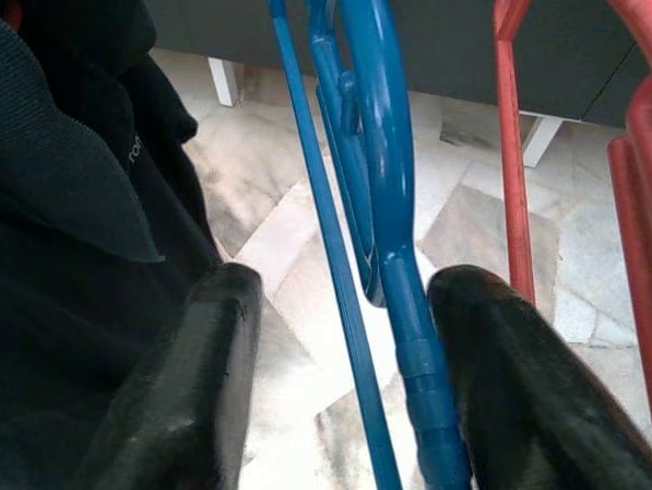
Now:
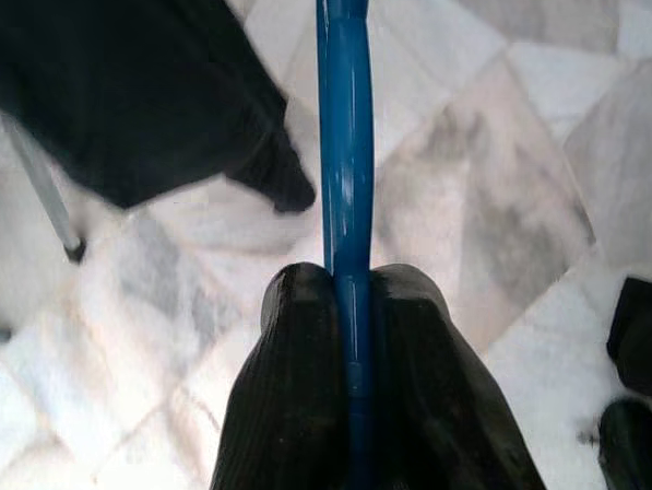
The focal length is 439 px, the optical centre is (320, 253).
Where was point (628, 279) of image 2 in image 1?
out of view
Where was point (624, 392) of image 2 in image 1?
out of view
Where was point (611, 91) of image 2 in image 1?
hidden
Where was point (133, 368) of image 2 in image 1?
out of view
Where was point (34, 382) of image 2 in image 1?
out of view
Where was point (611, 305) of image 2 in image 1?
out of view
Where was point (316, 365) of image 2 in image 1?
on the gripper
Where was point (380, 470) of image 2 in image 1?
on the gripper
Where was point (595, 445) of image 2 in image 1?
out of view
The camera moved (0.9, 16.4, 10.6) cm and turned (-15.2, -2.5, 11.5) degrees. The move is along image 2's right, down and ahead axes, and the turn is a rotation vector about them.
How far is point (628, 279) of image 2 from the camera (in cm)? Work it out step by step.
In image 1: out of view, so can't triangulate
Depth ≈ 61.4 cm
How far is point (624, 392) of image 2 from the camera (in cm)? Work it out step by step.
In image 1: out of view, so can't triangulate
Depth ≈ 58.9 cm
